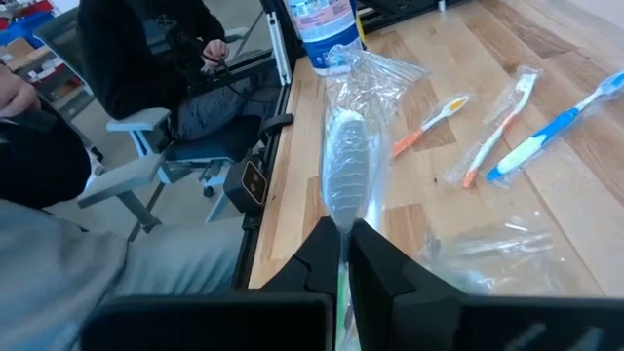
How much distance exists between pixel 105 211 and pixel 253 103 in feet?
5.719

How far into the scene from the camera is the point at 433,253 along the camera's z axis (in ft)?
0.879

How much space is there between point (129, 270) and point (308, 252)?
73.8cm

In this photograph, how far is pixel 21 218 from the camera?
0.584 metres

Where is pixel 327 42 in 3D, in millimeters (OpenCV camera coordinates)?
(25, -227, 534)

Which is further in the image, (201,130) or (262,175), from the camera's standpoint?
(201,130)

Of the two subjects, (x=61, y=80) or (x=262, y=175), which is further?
(x=61, y=80)

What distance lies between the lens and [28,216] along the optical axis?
1.959 ft

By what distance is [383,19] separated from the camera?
2.113 feet

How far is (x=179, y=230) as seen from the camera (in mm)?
767

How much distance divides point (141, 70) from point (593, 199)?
4.241 ft

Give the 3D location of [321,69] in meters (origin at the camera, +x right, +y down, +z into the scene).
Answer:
(0.016, -0.196, 0.580)

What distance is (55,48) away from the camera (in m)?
1.141

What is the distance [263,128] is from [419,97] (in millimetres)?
246

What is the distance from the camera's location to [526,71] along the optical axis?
15.27 inches

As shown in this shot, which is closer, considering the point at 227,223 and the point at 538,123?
the point at 538,123

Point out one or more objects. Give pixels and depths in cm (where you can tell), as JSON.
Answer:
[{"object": "clear wrapper", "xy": [346, 166]}, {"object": "blue toothbrush", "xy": [546, 137], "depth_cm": 30.1}]

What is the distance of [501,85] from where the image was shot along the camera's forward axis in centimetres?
38.7
